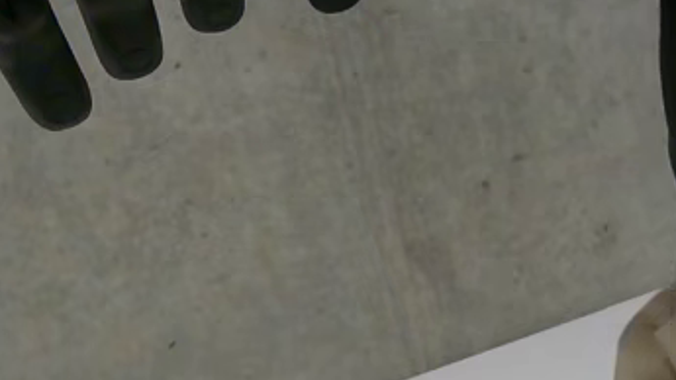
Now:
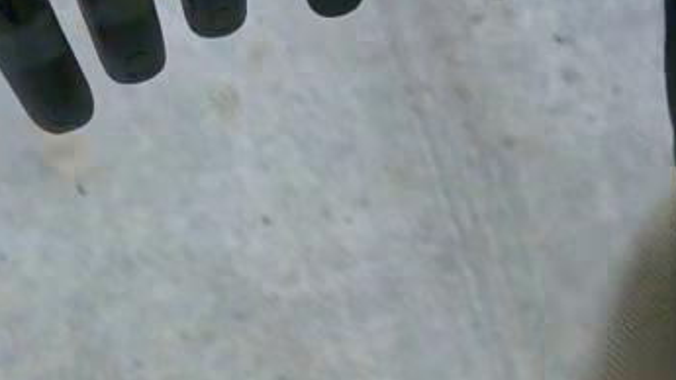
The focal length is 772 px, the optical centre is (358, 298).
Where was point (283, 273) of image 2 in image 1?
[191, 112]
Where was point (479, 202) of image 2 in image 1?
[359, 62]
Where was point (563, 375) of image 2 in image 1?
[415, 209]
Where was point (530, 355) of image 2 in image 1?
[390, 192]
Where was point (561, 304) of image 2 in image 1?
[419, 152]
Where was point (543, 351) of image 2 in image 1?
[402, 190]
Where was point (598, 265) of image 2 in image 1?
[453, 122]
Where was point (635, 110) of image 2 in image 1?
out of view
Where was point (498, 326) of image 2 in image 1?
[367, 167]
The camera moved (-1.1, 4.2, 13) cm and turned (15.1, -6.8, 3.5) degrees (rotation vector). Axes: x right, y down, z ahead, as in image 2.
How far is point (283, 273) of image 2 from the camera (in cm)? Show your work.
Same point in image 1: (191, 112)
Lens distortion: small
Without the rotation = (191, 112) rotated by (-15.1, 6.8, -3.5) degrees = (284, 328)
Parallax in y = 328 − 273 = 55 px
Pixels from centre = 328 − 298 = 30 px
Depth = (focal length × move down − pixels from centre × move ahead) / parallax = (772 × 4.2 − 30 × 13) / 55 = (3242.4 − 390) / 55 = 2852.4 / 55 = 51.9 cm
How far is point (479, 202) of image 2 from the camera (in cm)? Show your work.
Same point in image 1: (359, 62)
Lens distortion: small
Without the rotation = (359, 62) rotated by (-15.1, 6.8, -3.5) degrees = (442, 269)
Parallax in y = 269 − 202 = 67 px
Pixels from centre = 269 − 298 = -29 px
Depth = (focal length × move down − pixels from centre × move ahead) / parallax = (772 × 4.2 − (-29) × 13) / 67 = (3242.4 − (-377)) / 67 = 3619.4 / 67 = 54.0 cm
